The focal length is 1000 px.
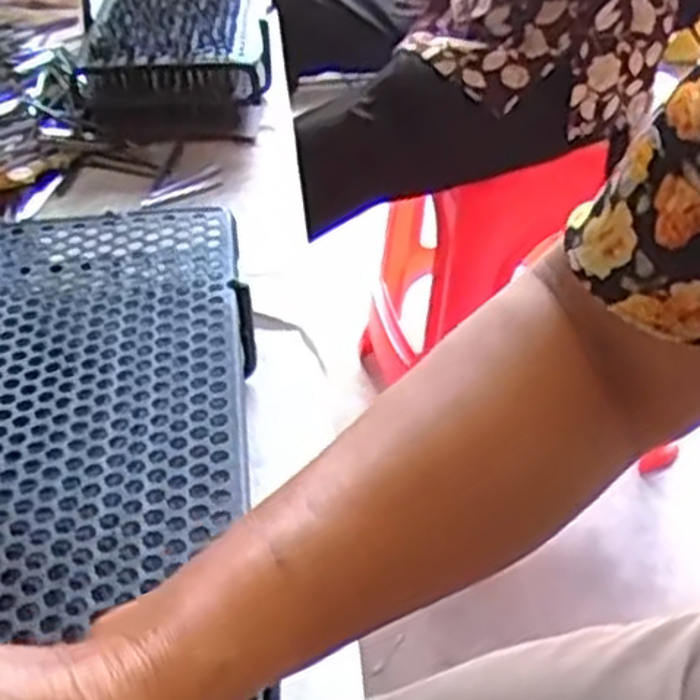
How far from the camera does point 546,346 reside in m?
0.358

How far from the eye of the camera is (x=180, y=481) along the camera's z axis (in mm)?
406

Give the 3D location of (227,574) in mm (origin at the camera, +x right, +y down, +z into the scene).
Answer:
(-36, 65, 290)

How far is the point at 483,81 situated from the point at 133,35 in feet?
1.289

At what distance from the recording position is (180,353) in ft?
1.565

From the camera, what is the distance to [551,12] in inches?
39.81

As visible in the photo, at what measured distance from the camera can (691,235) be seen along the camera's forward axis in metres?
0.311

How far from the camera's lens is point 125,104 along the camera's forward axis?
0.803 m

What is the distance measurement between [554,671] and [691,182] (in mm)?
257

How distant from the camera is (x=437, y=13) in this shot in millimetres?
1207

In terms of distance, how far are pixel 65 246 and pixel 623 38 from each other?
70.7cm

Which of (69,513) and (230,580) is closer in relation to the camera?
(230,580)

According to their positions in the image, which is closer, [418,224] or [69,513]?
[69,513]

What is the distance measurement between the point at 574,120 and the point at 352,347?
57.4 centimetres

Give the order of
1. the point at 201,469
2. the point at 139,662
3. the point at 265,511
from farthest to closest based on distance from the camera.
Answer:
1. the point at 201,469
2. the point at 265,511
3. the point at 139,662

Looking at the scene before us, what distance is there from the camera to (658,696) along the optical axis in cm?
44.2

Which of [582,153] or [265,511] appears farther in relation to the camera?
[582,153]

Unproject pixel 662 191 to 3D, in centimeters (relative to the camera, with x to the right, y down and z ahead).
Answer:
(9.7, -4.9, 31.6)

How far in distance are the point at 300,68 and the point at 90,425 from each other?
84.9 cm

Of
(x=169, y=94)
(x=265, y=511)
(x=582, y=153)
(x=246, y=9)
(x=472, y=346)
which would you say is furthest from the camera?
(x=582, y=153)

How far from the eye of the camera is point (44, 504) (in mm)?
397

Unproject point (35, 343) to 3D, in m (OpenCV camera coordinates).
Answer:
(-0.157, -0.003, 0.493)

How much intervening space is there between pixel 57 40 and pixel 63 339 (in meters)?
0.617
